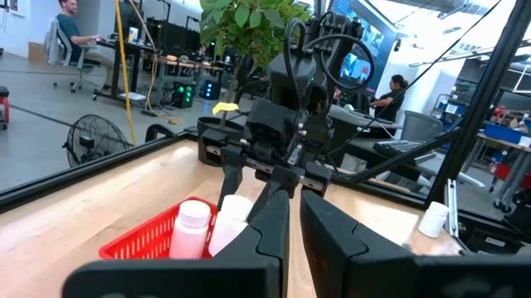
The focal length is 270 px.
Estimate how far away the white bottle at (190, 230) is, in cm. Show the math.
Actual size: about 3.9 cm
Edges: (174, 227), (206, 233)
Size in pixels = sqrt((206 - 174)^2 + (233 - 227)^2) = 33 px
Depth = focal length * actual size / size in pixels = 270 * 3.9 / 33 = 31.9 cm
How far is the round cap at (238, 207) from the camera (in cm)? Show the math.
Actual size: about 3.2 cm
Edges: (223, 203), (249, 211)
Size in pixels = sqrt((249 - 223)^2 + (211 - 203)^2) = 27 px
Depth = focal length * actual size / size in pixels = 270 * 3.2 / 27 = 32.0 cm
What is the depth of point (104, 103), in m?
3.894
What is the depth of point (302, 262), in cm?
39.0
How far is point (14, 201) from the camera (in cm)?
35.5
